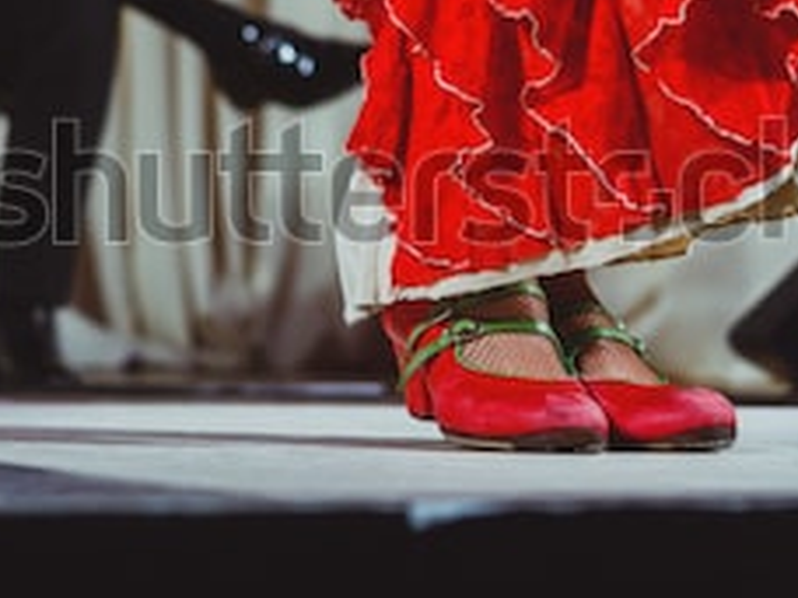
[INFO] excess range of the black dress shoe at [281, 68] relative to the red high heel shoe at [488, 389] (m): 1.49
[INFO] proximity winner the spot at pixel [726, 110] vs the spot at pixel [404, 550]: spot at pixel [404, 550]
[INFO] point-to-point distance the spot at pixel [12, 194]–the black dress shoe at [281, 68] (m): 0.38
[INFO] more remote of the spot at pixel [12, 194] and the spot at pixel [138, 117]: spot at pixel [138, 117]
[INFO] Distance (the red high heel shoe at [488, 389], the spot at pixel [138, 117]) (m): 2.43
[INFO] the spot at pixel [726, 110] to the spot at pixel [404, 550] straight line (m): 0.57
